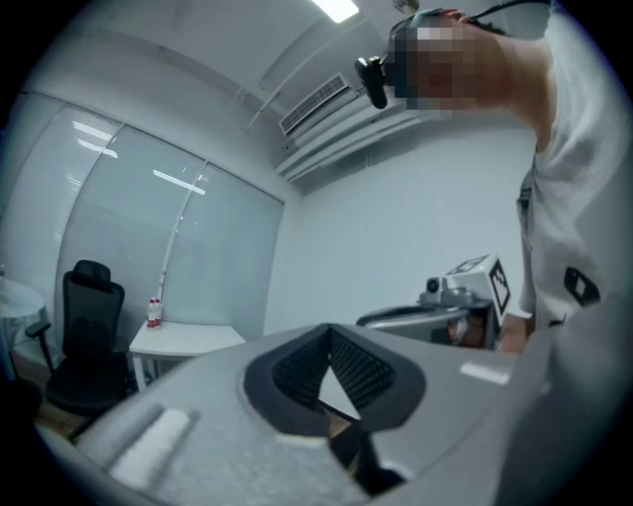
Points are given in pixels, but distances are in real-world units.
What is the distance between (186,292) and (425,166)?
8.621 feet

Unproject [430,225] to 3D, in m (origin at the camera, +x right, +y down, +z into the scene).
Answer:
(0.911, -0.230, 1.045)

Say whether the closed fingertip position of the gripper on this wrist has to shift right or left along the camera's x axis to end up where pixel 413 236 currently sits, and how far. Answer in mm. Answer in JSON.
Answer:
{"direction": "right", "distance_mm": 781}

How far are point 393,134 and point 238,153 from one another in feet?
6.50

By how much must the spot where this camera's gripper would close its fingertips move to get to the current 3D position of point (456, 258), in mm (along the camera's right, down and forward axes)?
(1003, -19, 762)

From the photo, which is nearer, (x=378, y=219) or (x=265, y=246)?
(x=378, y=219)

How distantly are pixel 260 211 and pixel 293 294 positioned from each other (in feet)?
3.76

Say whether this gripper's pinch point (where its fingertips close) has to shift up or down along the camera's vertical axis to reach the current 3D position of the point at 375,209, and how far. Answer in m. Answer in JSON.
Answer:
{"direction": "up", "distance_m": 0.508}

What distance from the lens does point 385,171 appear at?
144.5cm

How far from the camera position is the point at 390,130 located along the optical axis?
1189mm

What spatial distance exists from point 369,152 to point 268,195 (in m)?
1.45

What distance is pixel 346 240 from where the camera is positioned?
1554 millimetres

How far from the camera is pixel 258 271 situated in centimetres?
175.9

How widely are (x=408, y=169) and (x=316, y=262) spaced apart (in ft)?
4.67

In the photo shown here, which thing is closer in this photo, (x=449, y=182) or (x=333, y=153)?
(x=449, y=182)

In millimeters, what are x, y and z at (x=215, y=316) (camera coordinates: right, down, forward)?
(-1109, 672, 1325)

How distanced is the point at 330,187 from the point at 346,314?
161.1cm

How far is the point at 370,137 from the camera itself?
4.366 feet

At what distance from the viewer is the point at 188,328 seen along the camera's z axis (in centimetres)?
100.1

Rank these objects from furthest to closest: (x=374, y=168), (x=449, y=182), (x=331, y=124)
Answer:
1. (x=374, y=168)
2. (x=331, y=124)
3. (x=449, y=182)

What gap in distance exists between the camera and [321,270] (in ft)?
5.47

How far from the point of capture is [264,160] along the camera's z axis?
183.8 cm

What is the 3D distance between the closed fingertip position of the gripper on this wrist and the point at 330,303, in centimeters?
144.4

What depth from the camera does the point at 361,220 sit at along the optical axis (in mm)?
1496

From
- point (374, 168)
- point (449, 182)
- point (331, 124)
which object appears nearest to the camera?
point (449, 182)

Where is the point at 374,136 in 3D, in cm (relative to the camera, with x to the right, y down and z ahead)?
(58.8, -125.9, 130.4)
